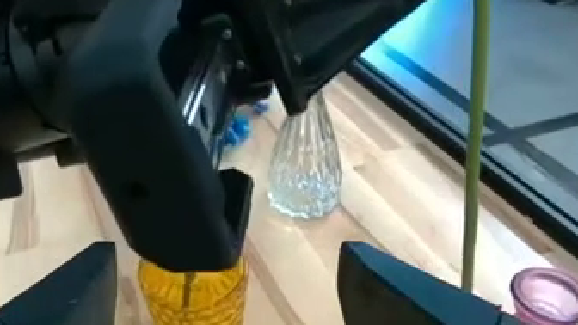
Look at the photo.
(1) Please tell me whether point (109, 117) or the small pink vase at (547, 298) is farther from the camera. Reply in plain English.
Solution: The small pink vase at (547, 298) is the more distant one.
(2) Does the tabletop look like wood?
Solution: Yes, it has a light wood-grain look.
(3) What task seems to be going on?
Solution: The robot seems to be handling a green stem among some glass vessels, perhaps to put it in one.
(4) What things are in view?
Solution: Clear, amber and pink glass vessels, a green stem, something blue, black gripper parts
